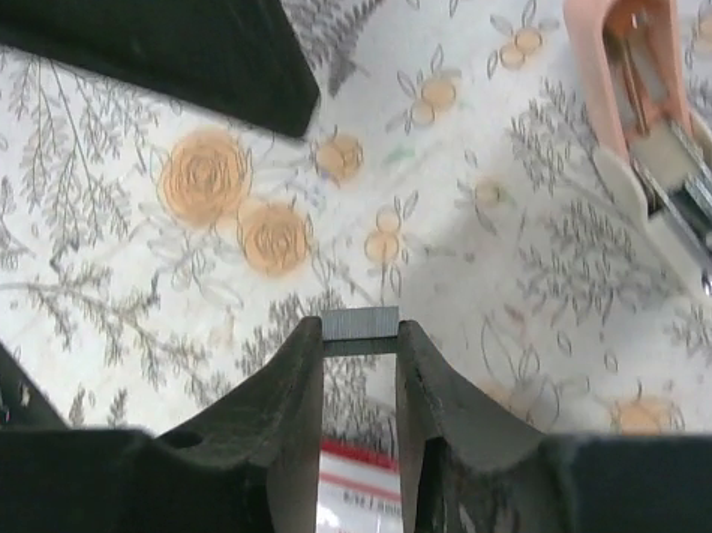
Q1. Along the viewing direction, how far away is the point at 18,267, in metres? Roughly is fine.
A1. 0.26 m

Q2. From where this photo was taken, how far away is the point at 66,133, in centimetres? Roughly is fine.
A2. 26 cm

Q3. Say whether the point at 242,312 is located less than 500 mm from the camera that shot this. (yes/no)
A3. yes

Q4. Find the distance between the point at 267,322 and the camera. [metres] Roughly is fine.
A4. 0.22 m

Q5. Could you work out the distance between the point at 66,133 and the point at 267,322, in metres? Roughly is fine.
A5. 0.13 m

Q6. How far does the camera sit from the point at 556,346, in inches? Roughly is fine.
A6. 8 in

